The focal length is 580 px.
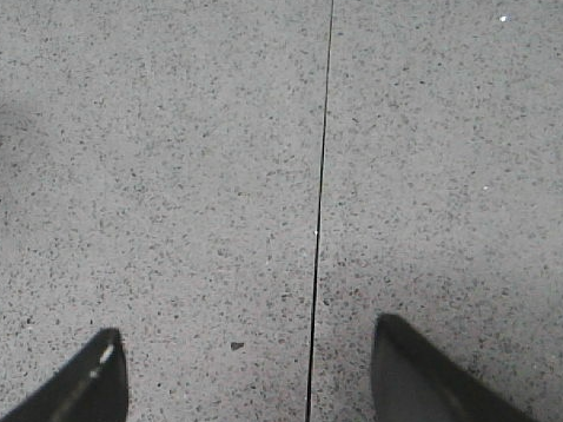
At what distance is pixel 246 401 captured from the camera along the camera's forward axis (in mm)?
314

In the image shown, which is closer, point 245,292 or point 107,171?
point 245,292

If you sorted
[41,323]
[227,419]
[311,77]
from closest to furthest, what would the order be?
1. [227,419]
2. [41,323]
3. [311,77]

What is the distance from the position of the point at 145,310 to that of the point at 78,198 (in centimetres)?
8.7

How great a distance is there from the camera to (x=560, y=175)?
35.1 cm

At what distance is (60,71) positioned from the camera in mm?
397

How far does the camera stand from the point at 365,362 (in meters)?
0.319

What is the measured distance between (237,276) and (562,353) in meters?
0.177

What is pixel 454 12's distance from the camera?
0.396 m

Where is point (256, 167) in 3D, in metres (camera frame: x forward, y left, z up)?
(0.363, 0.016, 0.027)

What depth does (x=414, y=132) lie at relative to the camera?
36.6 centimetres

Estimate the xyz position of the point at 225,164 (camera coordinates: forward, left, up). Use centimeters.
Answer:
(36.5, 3.5, 2.9)

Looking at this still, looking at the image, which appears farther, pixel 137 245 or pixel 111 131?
pixel 111 131

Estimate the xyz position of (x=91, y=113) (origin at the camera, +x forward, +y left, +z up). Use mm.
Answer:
(383, 128, 65)

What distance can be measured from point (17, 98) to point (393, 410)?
369 millimetres

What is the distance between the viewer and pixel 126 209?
1.173ft

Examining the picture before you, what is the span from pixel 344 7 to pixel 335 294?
7.88 inches

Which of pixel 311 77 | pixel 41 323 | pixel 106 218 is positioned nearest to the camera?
pixel 41 323

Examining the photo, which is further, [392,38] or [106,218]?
[392,38]

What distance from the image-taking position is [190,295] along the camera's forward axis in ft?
1.102

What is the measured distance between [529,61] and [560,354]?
0.593ft

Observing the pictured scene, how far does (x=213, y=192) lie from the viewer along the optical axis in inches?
14.11

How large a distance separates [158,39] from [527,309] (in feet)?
0.948
